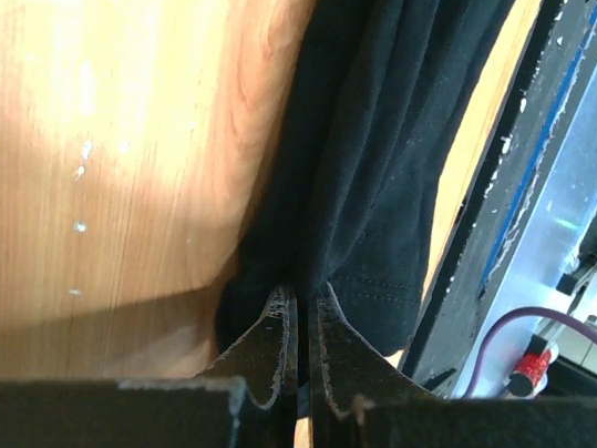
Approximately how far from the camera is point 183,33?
95 millimetres

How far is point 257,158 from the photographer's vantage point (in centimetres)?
12.5

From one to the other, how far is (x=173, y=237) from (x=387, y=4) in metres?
0.077

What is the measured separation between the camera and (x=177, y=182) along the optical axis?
0.109 meters

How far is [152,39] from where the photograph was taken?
91 mm

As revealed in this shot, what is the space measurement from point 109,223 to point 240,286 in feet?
0.144

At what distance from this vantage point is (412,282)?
0.575ft

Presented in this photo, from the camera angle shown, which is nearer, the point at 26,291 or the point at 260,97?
the point at 26,291

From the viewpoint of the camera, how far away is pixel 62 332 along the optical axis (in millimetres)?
102

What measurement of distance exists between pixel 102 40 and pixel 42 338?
60 millimetres

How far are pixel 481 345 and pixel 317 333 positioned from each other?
1.222 ft

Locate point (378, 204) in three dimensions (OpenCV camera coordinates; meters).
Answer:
(0.026, -0.006, 0.155)

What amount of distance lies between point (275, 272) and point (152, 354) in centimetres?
3.9

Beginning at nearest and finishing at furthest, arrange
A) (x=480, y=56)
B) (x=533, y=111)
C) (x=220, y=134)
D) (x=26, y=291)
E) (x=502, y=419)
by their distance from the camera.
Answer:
(x=502, y=419), (x=26, y=291), (x=220, y=134), (x=480, y=56), (x=533, y=111)

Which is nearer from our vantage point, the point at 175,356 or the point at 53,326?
the point at 53,326

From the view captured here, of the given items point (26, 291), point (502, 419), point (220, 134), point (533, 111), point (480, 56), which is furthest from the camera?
point (533, 111)

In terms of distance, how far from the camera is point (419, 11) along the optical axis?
4.94 inches

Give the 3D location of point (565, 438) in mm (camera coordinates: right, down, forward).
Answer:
(18, 15, 32)

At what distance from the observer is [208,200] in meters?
0.118

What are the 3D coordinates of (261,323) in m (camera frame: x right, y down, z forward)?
(-0.008, 0.022, 0.104)

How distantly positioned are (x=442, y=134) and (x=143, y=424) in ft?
0.513

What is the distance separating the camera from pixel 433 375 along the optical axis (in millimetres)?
361
